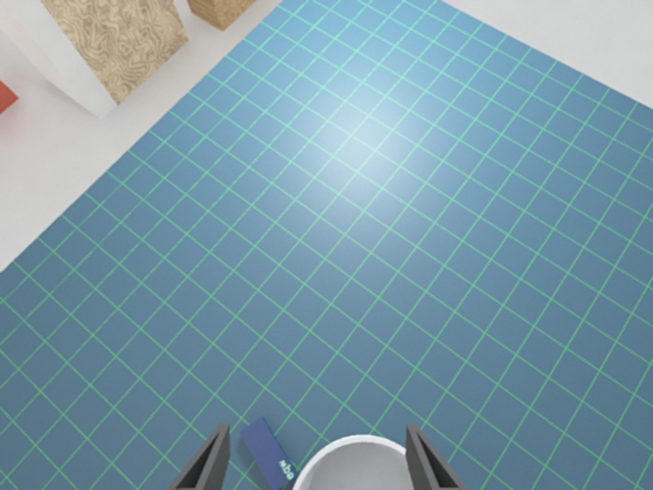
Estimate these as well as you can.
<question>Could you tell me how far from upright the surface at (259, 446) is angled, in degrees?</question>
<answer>90</answer>
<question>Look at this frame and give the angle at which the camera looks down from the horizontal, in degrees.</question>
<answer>70</answer>
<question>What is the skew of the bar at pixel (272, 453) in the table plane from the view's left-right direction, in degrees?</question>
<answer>55</answer>
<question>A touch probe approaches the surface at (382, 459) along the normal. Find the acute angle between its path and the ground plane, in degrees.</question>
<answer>90</answer>
